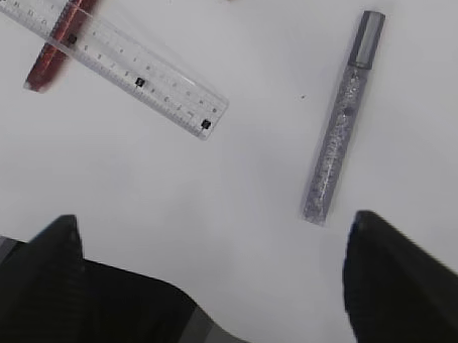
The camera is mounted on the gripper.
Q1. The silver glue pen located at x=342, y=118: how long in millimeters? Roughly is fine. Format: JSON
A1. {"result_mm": 129}

